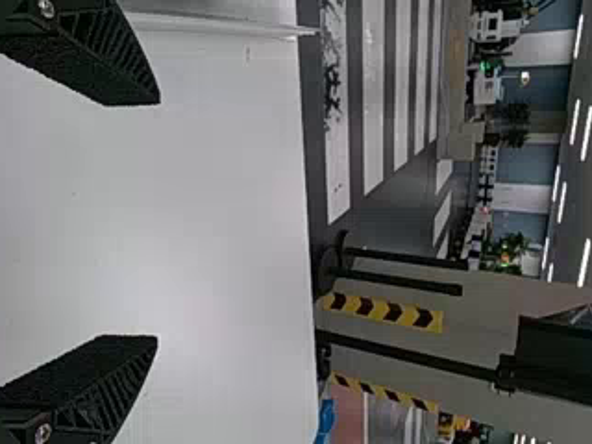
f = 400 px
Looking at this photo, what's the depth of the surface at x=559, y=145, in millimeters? 12819 mm
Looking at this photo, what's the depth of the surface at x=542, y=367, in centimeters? 151.9 cm
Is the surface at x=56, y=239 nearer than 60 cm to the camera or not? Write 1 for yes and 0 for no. 1
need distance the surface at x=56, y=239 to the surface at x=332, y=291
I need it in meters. 2.571 m
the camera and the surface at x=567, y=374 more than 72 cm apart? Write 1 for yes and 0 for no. 1
